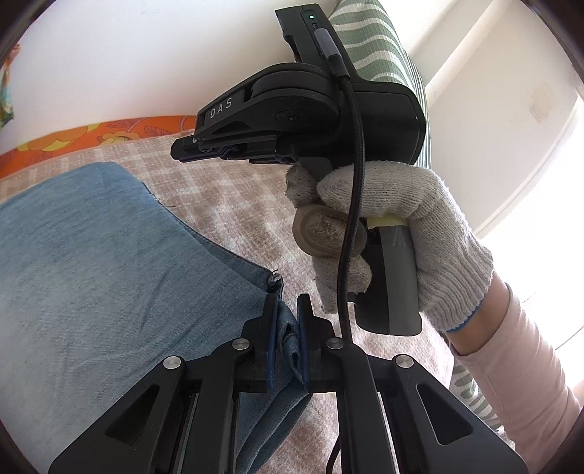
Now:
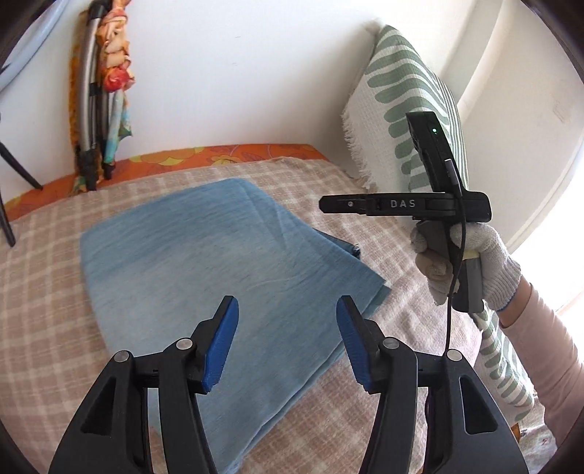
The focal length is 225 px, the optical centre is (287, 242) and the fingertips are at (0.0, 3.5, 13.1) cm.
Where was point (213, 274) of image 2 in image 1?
[29, 337]
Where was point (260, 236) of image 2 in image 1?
[100, 261]
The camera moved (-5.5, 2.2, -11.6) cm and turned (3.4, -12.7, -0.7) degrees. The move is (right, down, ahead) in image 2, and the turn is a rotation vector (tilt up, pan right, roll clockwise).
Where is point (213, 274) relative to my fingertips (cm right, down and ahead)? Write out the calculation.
Match in image 1: (29, 337)
Lens distortion: too large to triangulate
Depth by eye ≈ 18.5 cm
Right of the camera ≈ -6.4 cm
Down from the camera ≈ 2.8 cm
From the fingertips = (right, down, depth) - fingertips = (-6.4, 2.8, 18.5) - (0.0, 3.5, 13.1) = (-6.4, -0.7, 5.4) cm
Between the fingers? no
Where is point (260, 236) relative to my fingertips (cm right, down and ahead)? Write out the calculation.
Match in image 1: (100, 261)
Lens distortion: too large to triangulate
Depth by eye ≈ 22.8 cm
Right of the camera = (x - centre x) · depth / focal length = (260 - 287) · 22.8 / 225 = -2.7 cm
Down from the camera = (y - centre y) · depth / focal length = (236 - 242) · 22.8 / 225 = -0.6 cm
From the fingertips = (right, down, depth) - fingertips = (-2.7, -0.6, 22.8) - (0.0, 3.5, 13.1) = (-2.7, -4.1, 9.7) cm
Between the fingers? no
